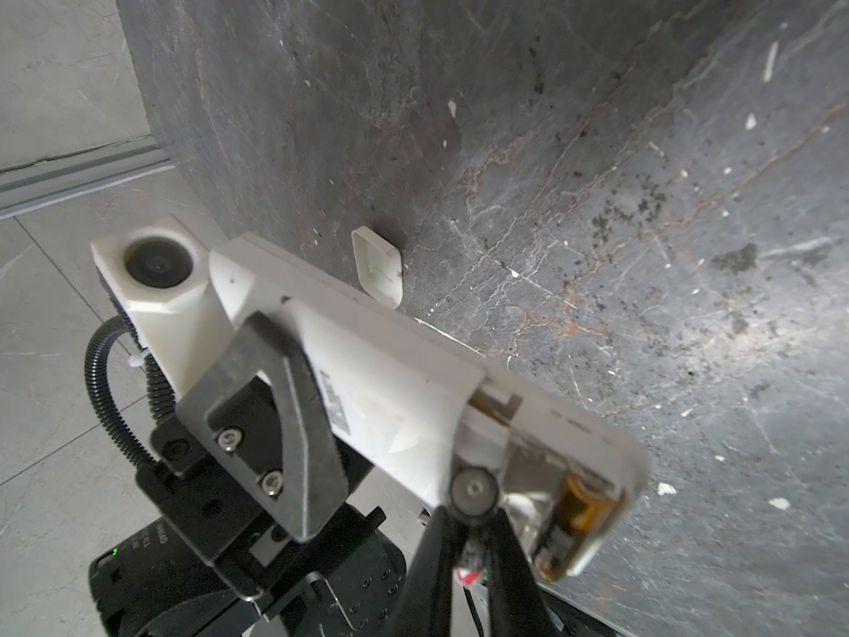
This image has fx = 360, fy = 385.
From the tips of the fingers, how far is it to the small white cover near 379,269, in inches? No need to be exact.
8
